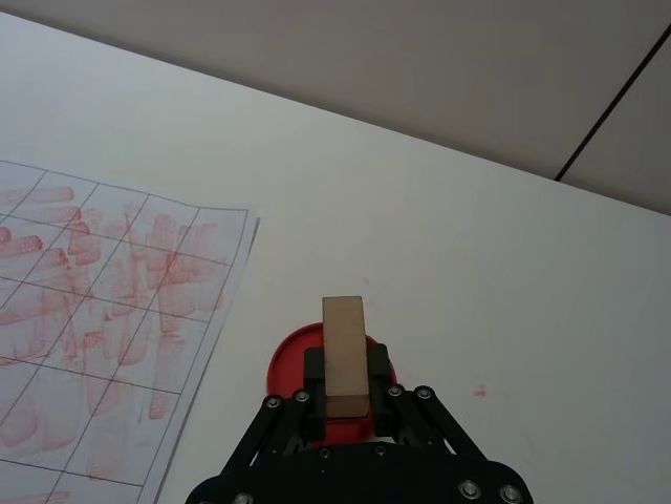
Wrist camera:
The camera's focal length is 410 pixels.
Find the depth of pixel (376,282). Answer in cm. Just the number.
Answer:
25.4
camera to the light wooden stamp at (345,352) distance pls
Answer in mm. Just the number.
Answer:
168
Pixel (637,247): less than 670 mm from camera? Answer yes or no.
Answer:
Yes.
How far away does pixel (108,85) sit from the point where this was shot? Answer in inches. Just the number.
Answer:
12.5
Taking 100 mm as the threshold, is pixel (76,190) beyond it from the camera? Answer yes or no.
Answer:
Yes.
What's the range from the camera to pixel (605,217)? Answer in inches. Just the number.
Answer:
12.6
